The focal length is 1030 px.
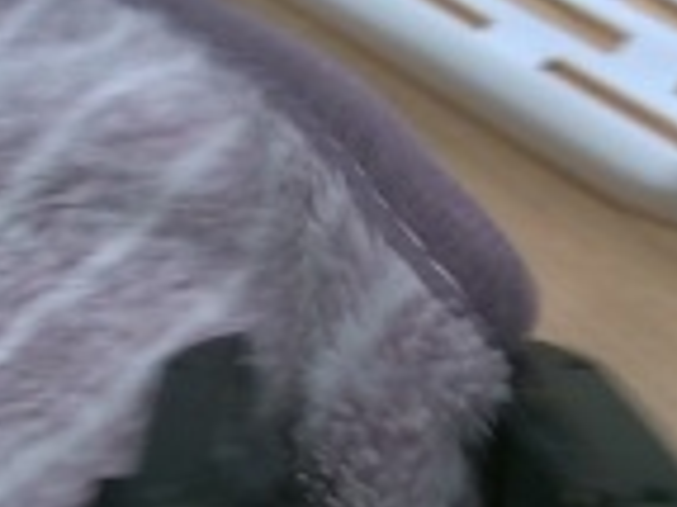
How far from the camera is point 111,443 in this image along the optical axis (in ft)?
0.288

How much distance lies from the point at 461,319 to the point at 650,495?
0.028 m

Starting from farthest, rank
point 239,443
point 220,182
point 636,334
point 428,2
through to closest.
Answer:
point 428,2, point 636,334, point 220,182, point 239,443

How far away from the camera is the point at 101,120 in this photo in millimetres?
108

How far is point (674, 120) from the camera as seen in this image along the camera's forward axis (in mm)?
135

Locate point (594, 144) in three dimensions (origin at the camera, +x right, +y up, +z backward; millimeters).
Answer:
(31, 13, -130)

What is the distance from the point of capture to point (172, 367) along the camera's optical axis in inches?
3.54

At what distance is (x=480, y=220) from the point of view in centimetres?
9.9

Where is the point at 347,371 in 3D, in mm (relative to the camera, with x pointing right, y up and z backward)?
(1, -11, -90)

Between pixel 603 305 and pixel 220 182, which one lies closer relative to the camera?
pixel 220 182

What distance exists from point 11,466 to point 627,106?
9.0cm

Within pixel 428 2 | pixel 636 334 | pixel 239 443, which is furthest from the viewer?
pixel 428 2

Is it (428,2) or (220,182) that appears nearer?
(220,182)

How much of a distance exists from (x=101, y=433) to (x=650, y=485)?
45 millimetres

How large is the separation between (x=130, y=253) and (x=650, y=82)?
7.6 cm

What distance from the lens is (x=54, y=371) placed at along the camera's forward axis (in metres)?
0.091

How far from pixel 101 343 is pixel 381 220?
28 millimetres

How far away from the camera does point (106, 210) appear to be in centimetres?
10.1

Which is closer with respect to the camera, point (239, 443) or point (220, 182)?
point (239, 443)

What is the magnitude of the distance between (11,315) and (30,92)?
30mm

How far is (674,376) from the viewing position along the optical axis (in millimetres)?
119

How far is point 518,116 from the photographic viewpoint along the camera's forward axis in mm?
135

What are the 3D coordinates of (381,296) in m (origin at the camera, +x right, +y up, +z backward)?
(0.004, -0.004, -0.093)
